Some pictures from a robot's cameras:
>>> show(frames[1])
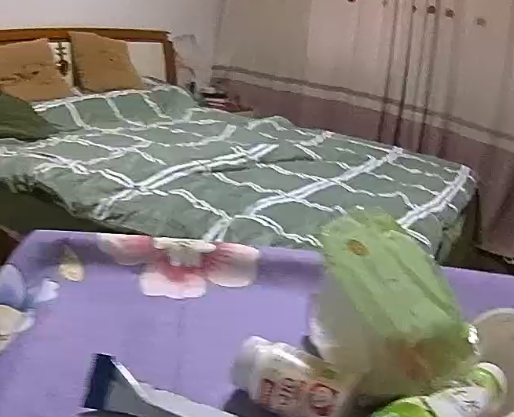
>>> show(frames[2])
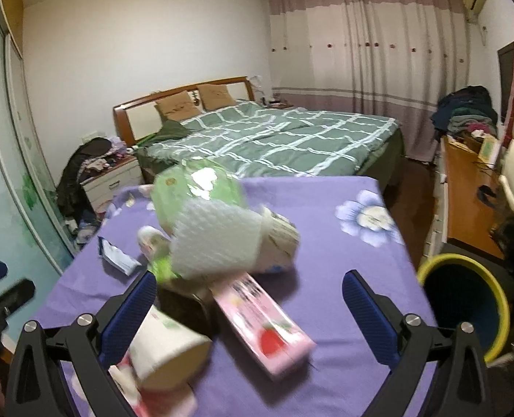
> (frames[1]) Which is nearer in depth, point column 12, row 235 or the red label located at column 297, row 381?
The red label located at column 297, row 381
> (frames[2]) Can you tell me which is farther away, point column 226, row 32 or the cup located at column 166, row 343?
Point column 226, row 32
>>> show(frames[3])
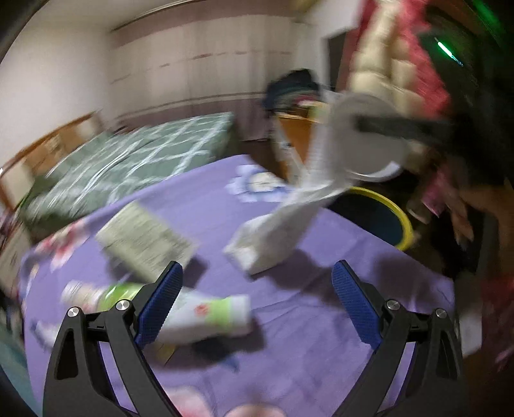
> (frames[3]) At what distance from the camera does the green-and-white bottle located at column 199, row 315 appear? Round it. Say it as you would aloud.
Fifteen centimetres
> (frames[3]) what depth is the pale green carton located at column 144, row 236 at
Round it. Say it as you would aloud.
Twenty-one centimetres
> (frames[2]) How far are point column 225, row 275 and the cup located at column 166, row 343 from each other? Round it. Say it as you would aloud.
Ten centimetres
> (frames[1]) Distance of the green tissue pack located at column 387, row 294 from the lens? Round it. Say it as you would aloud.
Thirty-one centimetres
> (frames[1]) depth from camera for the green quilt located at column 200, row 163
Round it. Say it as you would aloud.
One hundred fifty-two centimetres
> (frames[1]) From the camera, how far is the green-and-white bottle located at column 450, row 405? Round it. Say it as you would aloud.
Twenty-seven centimetres
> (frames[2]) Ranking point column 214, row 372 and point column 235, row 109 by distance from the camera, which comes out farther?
Point column 235, row 109
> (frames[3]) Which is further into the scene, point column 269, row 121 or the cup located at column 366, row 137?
Point column 269, row 121
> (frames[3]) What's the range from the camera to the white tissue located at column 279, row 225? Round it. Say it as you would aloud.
Nineteen centimetres
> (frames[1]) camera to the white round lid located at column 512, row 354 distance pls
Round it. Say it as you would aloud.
Thirty-three centimetres
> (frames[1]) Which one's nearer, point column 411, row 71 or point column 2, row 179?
Point column 2, row 179
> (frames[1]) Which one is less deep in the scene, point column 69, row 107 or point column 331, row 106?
Point column 69, row 107
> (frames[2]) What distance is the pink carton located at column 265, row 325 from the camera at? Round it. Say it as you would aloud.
Nineteen centimetres
